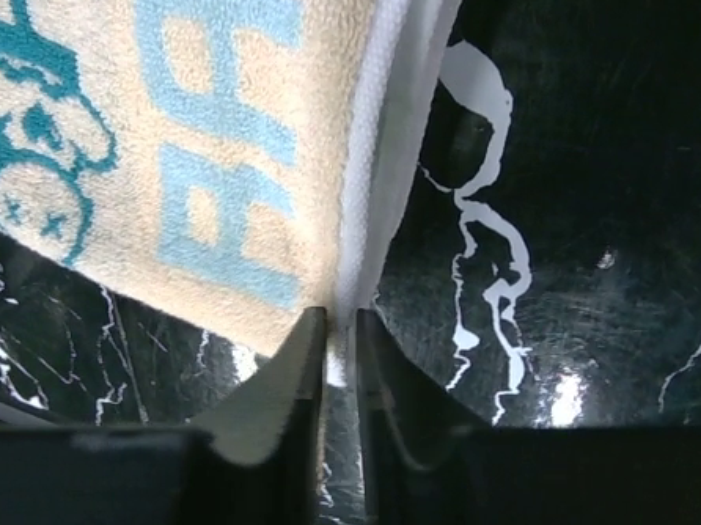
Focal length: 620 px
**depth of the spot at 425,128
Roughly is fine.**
14 cm

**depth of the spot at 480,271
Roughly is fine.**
16 cm

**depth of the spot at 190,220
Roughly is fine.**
16 cm

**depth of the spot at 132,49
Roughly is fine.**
14 cm

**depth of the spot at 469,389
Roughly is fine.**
18 cm

